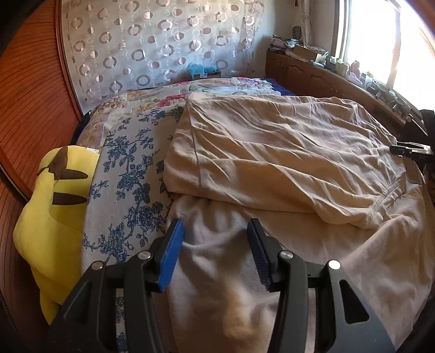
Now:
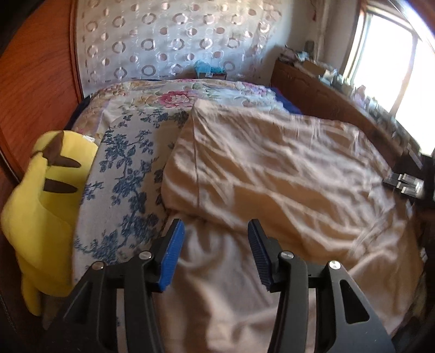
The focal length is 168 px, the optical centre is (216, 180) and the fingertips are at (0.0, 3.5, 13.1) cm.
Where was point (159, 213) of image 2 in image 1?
[164, 200]
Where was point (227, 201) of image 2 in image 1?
[230, 178]
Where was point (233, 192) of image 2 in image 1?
[235, 168]
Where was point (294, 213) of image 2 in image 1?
[301, 183]
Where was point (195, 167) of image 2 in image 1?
[194, 151]
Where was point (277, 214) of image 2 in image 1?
[284, 183]
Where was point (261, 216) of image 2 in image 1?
[266, 187]
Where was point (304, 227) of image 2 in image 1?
[314, 195]
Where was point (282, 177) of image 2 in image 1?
[284, 151]
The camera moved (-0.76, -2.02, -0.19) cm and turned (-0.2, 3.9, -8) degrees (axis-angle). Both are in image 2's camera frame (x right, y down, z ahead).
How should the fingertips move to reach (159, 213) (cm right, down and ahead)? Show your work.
Match in image 1: (164, 200)
Lens distortion: small
Without the rotation = (164, 200) rotated by (0.2, -3.9, 8) degrees = (149, 191)
Parallax in y = 191 - 213 = -22 px
Pixels from centre = 191 - 180 = 11 px
Depth = (focal length * move down - pixels from centre * move ahead) / parallax = (168 * (-2.02) - 11 * (-0.19)) / (-22) = (-339.36 - (-2.09)) / (-22) = -337.27 / (-22) = 15.3 cm
Right of the camera: about -5.4 cm
Down from the camera: about 3.1 cm
Offset = (right, down, depth) - fingertips = (-5.4, 3.1, 15.3) - (0.0, 3.5, 13.1) = (-5.4, -0.4, 2.2) cm
Between the fingers? no
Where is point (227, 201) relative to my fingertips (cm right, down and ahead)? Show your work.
Match in image 1: (230, 178)
Lens distortion: small
Without the rotation = (230, 178) rotated by (0.2, -3.9, 8) degrees = (219, 179)
Parallax in y = 179 - 201 = -22 px
Pixels from centre = 179 - 180 = -1 px
Depth = (focal length * move down - pixels from centre * move ahead) / parallax = (168 * (-2.02) - (-1) * (-0.19)) / (-22) = (-339.36 - 0.19) / (-22) = -339.55 / (-22) = 15.4 cm
Right of the camera = (x - centre x) * depth / focal length = (227 - 216) * 15.4 / 168 = 1.0 cm
Down from the camera = (y - centre y) * depth / focal length = (201 - 180) * 15.4 / 168 = 1.9 cm
Offset = (right, down, depth) - fingertips = (1.0, 1.9, 15.4) - (0.0, 3.5, 13.1) = (1.0, -1.6, 2.3) cm
Between the fingers? no
